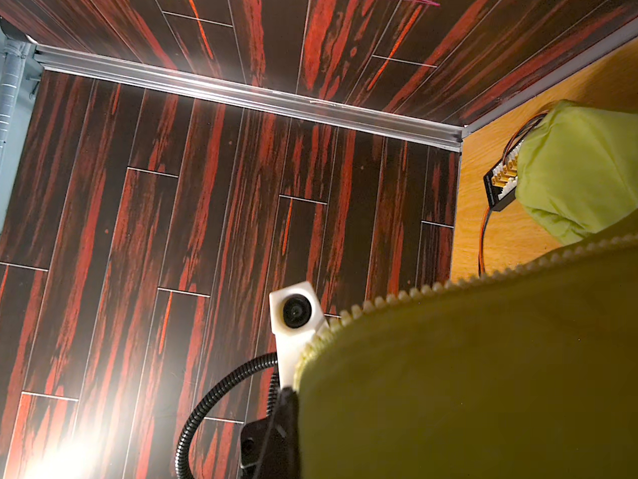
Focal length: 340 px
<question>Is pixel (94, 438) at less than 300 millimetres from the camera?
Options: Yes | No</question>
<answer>No</answer>
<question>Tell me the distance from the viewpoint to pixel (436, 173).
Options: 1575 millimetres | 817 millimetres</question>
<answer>817 millimetres</answer>
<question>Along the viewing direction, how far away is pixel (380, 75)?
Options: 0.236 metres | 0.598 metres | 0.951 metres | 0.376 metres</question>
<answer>0.598 metres</answer>
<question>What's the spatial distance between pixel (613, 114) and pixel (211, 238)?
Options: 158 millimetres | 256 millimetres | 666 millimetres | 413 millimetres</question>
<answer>666 millimetres</answer>
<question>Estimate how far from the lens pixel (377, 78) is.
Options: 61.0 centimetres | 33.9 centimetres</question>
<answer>61.0 centimetres</answer>
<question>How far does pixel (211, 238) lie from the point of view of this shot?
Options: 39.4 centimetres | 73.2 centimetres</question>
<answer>73.2 centimetres</answer>
